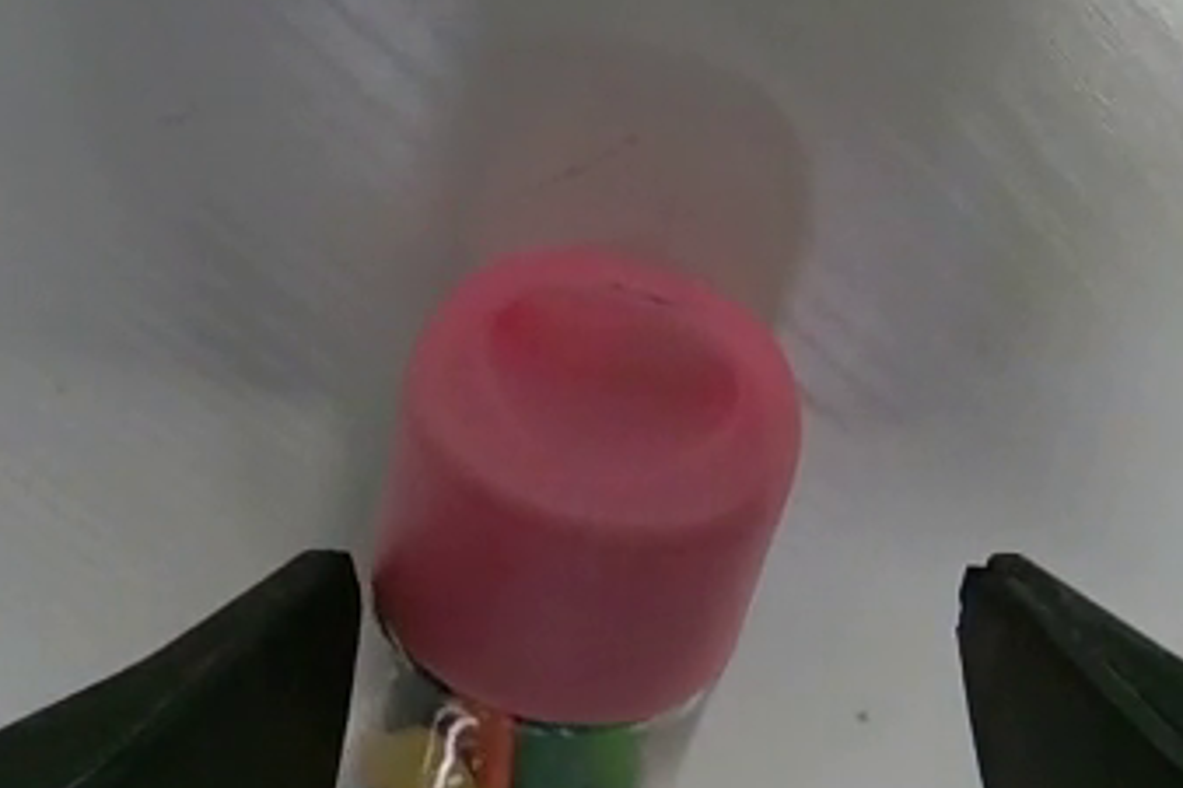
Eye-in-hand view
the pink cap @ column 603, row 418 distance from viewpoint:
5 in
